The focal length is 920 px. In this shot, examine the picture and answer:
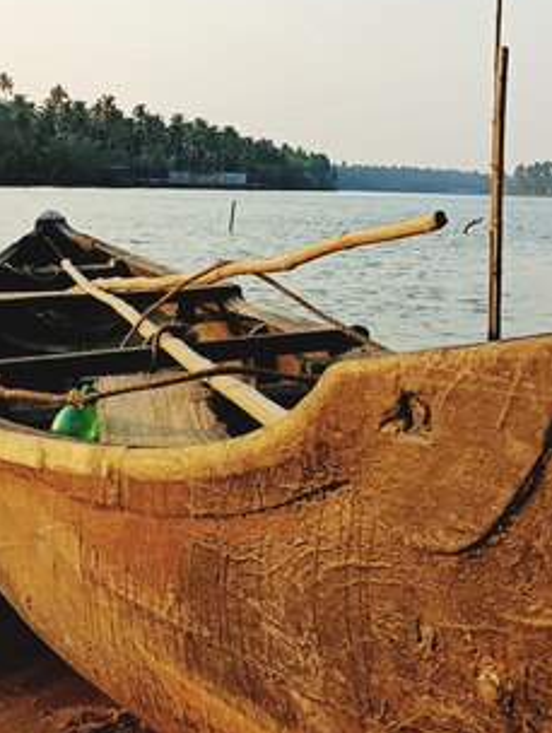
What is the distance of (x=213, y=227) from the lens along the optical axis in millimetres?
45256

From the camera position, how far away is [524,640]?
1.56m

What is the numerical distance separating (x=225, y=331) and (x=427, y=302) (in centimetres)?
1277

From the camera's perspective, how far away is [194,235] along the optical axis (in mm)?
39530

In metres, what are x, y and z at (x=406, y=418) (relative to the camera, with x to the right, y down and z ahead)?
(0.23, 0.09, 1.63)

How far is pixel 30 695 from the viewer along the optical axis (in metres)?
3.16

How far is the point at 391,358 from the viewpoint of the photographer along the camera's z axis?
1661 mm

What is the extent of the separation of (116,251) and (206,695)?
7372mm

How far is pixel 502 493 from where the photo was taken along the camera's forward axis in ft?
5.00

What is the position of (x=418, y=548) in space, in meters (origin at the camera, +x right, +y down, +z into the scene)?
(0.25, 0.32, 1.65)

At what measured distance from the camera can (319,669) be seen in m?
1.87

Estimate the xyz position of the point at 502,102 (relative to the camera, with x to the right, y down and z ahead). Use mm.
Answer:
(2074, -2424, 8406)

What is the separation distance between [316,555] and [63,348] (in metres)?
5.37

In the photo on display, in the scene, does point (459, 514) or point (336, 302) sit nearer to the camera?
point (459, 514)

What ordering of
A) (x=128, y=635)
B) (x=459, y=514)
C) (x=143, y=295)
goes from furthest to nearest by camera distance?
1. (x=143, y=295)
2. (x=128, y=635)
3. (x=459, y=514)

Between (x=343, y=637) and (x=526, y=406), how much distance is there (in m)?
0.62

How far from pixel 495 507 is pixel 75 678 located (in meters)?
2.22

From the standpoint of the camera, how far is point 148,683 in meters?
2.40

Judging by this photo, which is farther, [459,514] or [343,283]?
[343,283]

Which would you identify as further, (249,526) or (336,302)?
(336,302)

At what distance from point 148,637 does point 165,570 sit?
247mm

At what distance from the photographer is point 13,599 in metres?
3.23

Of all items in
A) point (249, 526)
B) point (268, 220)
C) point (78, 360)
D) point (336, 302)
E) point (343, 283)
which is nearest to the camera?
point (249, 526)
